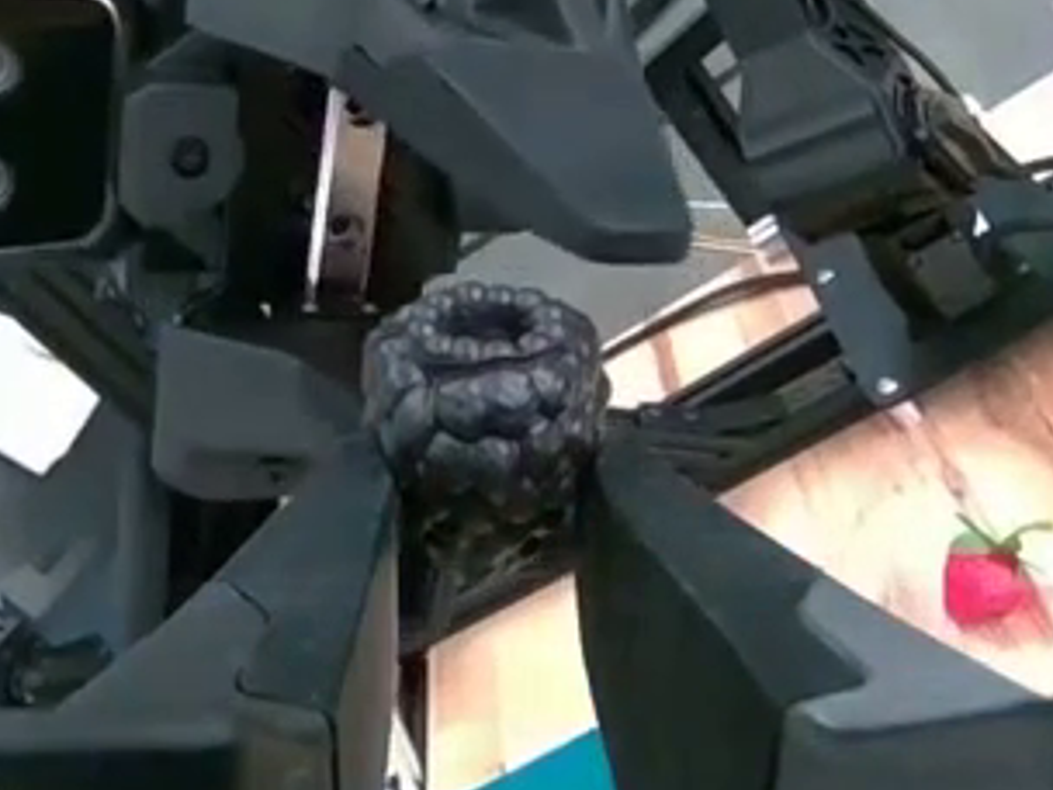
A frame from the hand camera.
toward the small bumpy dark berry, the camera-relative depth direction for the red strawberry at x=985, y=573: closer
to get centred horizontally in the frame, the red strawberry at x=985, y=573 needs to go left.
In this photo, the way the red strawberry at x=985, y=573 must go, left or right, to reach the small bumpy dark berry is left.
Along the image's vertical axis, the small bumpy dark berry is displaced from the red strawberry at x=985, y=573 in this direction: up.
